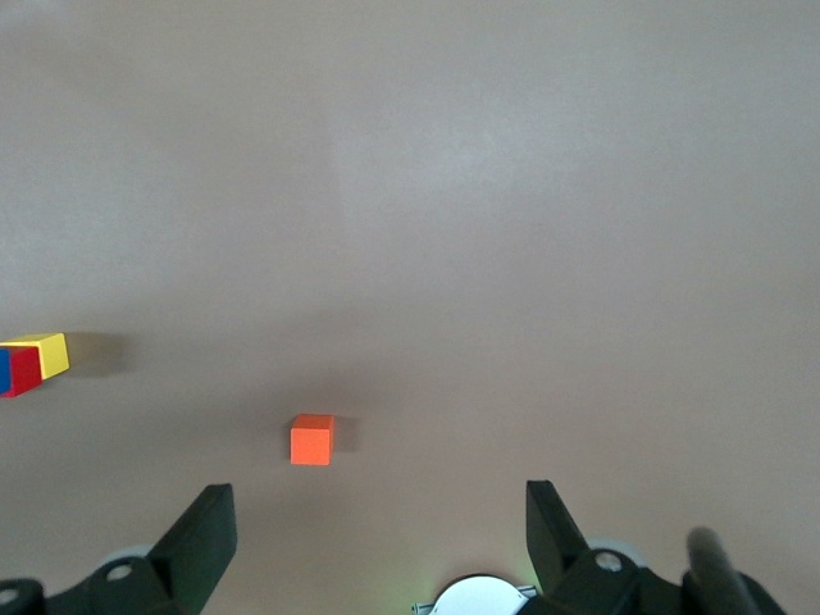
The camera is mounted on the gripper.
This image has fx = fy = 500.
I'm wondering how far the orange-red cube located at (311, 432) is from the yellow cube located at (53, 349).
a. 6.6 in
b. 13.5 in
b. 13.5 in
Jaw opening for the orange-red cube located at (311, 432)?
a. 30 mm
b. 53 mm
b. 53 mm
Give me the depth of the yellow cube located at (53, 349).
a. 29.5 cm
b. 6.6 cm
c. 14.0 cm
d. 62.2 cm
d. 62.2 cm
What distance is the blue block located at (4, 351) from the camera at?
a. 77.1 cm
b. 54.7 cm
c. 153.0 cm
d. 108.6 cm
b. 54.7 cm
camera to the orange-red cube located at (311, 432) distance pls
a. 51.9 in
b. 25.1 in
b. 25.1 in
